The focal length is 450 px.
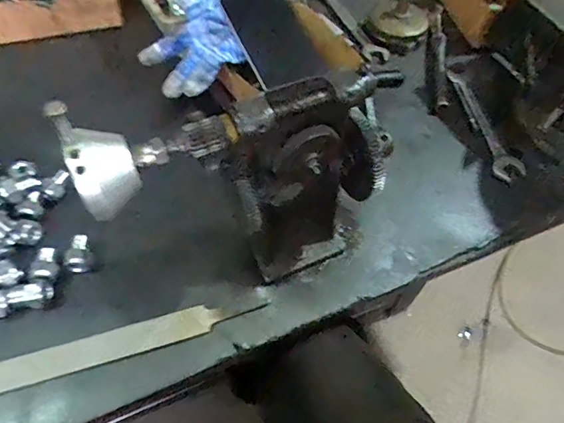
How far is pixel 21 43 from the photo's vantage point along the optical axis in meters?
0.550

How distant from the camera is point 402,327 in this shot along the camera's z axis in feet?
3.298

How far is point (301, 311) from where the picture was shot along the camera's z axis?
15.38 inches

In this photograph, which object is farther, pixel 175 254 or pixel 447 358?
pixel 447 358

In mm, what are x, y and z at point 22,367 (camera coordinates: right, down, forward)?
(-201, 121, 348)

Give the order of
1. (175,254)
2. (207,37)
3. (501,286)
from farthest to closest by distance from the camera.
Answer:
(501,286)
(207,37)
(175,254)

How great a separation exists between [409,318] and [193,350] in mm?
735

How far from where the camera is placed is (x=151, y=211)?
40.6 centimetres

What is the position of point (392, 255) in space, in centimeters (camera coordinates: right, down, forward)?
(10.5, 4.2, 42.6)

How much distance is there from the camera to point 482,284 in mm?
979

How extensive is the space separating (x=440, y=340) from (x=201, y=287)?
0.783 meters

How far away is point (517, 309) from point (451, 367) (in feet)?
0.667

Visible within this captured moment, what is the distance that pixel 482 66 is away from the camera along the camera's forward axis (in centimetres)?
58.0

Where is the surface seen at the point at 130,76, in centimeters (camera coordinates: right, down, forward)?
(-19.5, -17.4, 58.0)

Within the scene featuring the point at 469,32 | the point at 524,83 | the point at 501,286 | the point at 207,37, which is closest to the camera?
the point at 207,37

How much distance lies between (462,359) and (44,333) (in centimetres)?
91.0

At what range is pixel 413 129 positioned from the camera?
0.504m

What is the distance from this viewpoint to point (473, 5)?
57.4 centimetres

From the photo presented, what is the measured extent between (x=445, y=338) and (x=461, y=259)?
0.651 metres

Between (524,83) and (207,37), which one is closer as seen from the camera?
(207,37)

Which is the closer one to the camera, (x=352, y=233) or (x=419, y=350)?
(x=352, y=233)

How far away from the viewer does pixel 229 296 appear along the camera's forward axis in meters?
0.388
